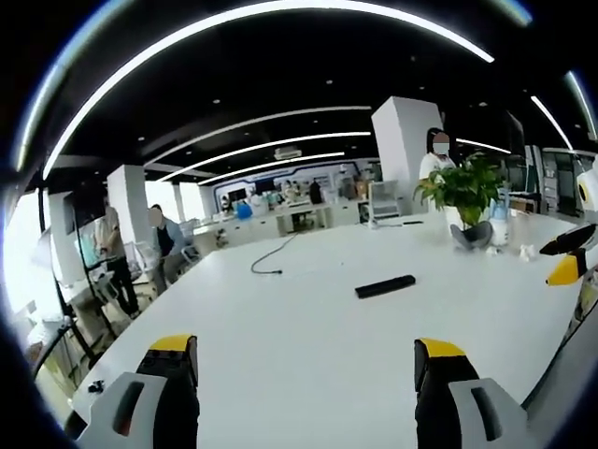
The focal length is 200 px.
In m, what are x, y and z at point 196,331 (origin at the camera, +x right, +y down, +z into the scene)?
(-0.261, 0.208, 0.367)

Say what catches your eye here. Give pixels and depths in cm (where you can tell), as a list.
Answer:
- long black remote control (385,286): 42.6 cm
- white table (308,327): 35.3 cm
- dark cable (278,271)

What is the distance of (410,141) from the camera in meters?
2.62

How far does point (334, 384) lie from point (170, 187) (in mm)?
6007

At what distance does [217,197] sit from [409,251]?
5.33 metres

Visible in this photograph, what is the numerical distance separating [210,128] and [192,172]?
2.14 m

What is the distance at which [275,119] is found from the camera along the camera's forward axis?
3493 mm

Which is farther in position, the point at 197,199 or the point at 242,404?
the point at 197,199

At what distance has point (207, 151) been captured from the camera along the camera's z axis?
4.14 m

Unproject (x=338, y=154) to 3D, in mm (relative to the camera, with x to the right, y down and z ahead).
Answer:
(773, -2324, 4923)

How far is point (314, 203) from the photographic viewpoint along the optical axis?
361.2 cm

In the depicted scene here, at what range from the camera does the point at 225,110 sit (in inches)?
102.72

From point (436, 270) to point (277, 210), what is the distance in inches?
130.37

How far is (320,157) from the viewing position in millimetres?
4911

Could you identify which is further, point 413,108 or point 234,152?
point 234,152

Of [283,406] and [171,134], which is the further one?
[171,134]

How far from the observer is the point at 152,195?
3.68 m

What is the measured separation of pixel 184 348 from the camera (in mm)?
77
